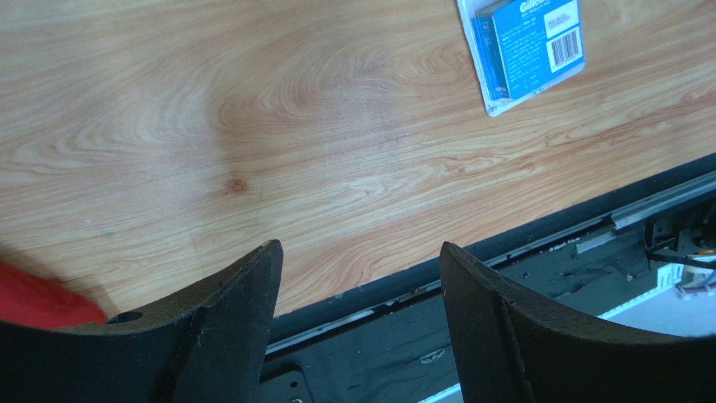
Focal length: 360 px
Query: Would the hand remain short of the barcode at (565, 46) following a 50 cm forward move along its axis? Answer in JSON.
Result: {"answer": false}
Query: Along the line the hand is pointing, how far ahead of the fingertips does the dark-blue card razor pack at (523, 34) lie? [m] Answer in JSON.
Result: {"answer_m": 0.194}
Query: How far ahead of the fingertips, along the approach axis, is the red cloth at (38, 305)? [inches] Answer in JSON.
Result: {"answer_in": 0.4}
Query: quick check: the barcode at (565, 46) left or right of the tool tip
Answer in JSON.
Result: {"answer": "right"}
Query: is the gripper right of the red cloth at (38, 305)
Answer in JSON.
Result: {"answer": true}
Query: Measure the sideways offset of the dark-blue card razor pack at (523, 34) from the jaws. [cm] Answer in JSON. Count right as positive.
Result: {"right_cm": 12.0}
